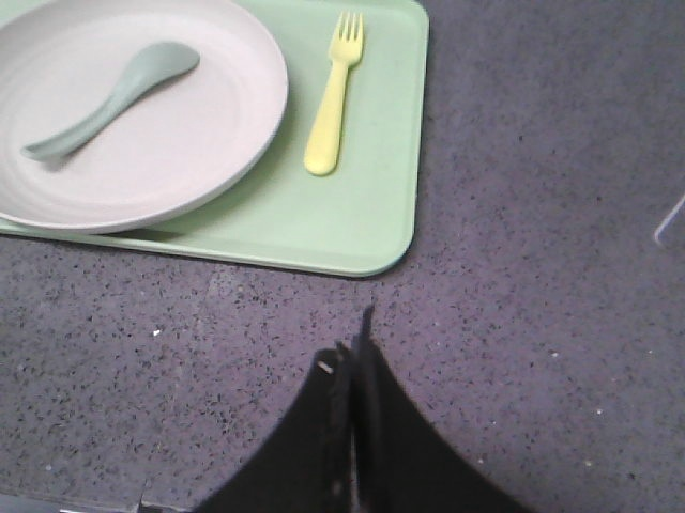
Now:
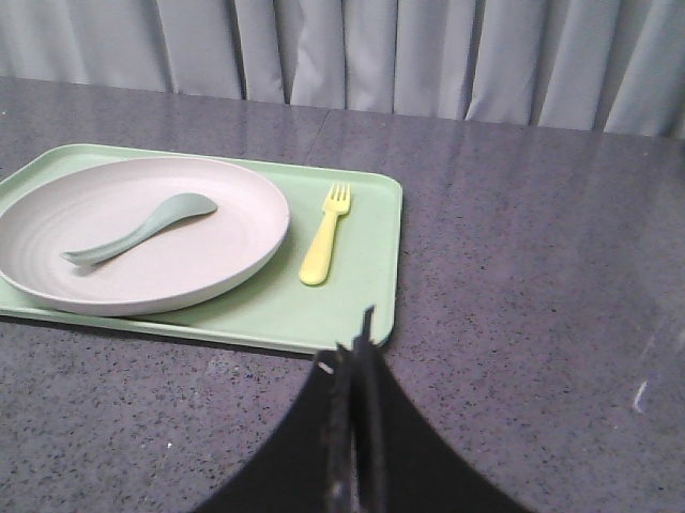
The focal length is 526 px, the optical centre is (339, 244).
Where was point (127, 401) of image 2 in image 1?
[127, 332]
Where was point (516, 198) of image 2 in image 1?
[571, 25]
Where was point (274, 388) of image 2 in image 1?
[282, 312]
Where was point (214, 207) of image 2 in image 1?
[196, 59]
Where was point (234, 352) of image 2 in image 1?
[237, 267]
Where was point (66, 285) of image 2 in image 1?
[38, 186]
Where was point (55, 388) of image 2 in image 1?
[47, 319]
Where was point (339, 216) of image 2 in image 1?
[350, 67]
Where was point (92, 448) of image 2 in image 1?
[97, 390]
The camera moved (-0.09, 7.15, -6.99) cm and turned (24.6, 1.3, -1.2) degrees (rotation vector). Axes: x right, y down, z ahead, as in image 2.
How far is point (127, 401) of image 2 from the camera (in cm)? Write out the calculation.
In image 1: (127, 332)
Lens distortion: small
Without the rotation = (127, 332) rotated by (-24.6, -1.3, 1.2) degrees = (66, 597)
Disparity in y = 597 − 401 = 196 px
Pixels from centre = 597 − 244 = 353 px
Depth = (focal length × move down − pixels from centre × move ahead) / disparity = (526 × 7.15 − 353 × (-6.99)) / 196 = (3760.9 − (-2467.47)) / 196 = 6228.37 / 196 = 31.8 cm
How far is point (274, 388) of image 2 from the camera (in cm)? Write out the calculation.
In image 1: (282, 312)
Lens distortion: small
Without the rotation = (282, 312) rotated by (-24.6, -1.3, 1.2) degrees = (255, 571)
Disparity in y = 571 − 388 = 183 px
Pixels from centre = 571 − 244 = 327 px
Depth = (focal length × move down − pixels from centre × move ahead) / disparity = (526 × 7.15 − 327 × (-6.99)) / 183 = (3760.9 − (-2285.73)) / 183 = 6046.63 / 183 = 33.0 cm
